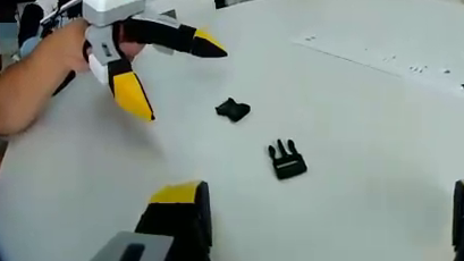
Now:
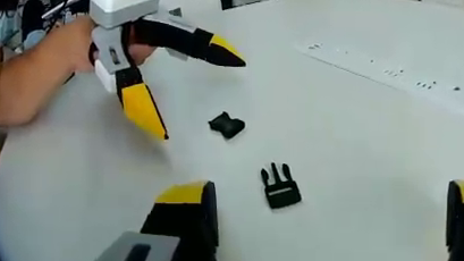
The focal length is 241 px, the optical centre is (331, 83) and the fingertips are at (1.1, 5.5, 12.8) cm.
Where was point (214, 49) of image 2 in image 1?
[201, 43]
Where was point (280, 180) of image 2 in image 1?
[287, 154]
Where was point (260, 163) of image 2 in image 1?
[267, 141]
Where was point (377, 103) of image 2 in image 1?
[372, 86]
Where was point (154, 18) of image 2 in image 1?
[142, 17]
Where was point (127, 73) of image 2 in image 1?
[118, 63]
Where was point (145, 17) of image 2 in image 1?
[134, 16]
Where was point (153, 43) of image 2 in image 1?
[141, 41]
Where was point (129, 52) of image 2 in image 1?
[120, 48]
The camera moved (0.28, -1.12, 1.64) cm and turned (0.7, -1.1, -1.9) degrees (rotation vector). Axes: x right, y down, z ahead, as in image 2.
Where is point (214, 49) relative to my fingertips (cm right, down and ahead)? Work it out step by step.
In image 1: (201, 43)
Lens distortion: too large to triangulate
Depth by eye ≈ 23.8 cm
Right of the camera ≈ -12.7 cm
Down from the camera ≈ -3.7 cm
From the fingertips = (right, down, depth) - fingertips = (-12.7, -3.7, 23.8) - (1.1, 5.5, 12.8) = (-13.8, -9.2, 11.0) cm
Would the fingertips close on that exact spot? no
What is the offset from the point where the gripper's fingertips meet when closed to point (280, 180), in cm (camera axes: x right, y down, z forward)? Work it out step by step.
In image 1: (287, 154)
Lens distortion: too large to triangulate
Depth by eye ≈ 13.7 cm
Right of the camera ≈ -3.1 cm
Down from the camera ≈ 6.0 cm
From the fingertips = (right, down, depth) - fingertips = (-3.1, 6.0, 13.7) - (1.1, 5.5, 12.8) = (-4.2, 0.5, 0.9) cm
Would the fingertips close on that exact spot? maybe
